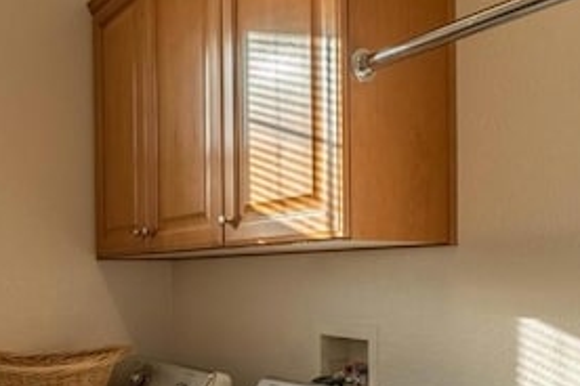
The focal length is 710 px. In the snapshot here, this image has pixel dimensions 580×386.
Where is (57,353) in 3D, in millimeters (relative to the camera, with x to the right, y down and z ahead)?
(-801, 553, 2343)

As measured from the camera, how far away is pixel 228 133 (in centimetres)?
176

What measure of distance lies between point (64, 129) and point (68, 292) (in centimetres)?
58

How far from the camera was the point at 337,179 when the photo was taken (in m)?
1.46

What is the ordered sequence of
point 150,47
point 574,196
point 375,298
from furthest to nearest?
point 150,47 > point 375,298 > point 574,196

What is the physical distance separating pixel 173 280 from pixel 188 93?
37.9 inches

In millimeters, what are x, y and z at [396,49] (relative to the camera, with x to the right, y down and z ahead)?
(189, -259, 1384)

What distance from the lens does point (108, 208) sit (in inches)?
94.8

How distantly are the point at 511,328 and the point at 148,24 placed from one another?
1.35 metres

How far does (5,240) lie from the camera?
2.30 m

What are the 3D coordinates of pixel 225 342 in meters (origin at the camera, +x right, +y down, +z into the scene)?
(-0.22, 0.51, 2.35)

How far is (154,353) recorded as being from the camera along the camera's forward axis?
260 centimetres

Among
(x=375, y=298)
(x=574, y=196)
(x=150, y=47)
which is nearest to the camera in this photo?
(x=574, y=196)

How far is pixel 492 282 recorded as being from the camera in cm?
156

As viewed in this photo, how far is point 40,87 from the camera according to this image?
2433mm

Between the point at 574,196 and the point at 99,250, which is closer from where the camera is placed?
the point at 574,196

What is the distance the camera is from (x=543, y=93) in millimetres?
1511

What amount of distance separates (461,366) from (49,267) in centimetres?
144

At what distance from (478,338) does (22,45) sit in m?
1.76

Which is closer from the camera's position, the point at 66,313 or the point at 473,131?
the point at 473,131

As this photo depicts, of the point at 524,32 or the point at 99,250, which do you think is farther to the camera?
the point at 99,250

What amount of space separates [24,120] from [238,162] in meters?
1.04

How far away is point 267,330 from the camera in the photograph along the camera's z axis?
216 centimetres
